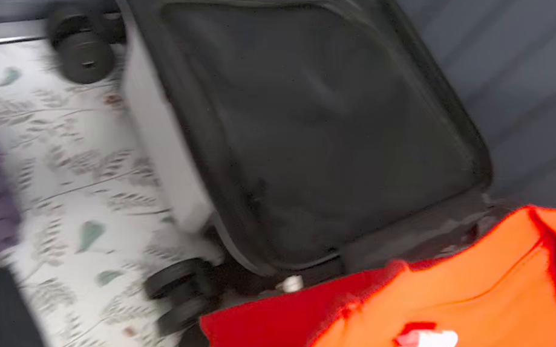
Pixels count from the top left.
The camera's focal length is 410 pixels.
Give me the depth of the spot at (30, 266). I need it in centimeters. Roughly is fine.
It's 32 cm away.
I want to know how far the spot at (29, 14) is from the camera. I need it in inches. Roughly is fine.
Maybe 18 in.
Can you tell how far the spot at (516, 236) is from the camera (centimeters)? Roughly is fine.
Roughly 20 cm from the viewpoint.
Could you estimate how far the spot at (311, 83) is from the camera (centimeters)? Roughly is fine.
I'd estimate 46 cm.
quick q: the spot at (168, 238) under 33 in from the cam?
Yes
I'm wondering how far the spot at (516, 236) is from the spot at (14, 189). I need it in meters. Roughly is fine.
I get 0.37 m.
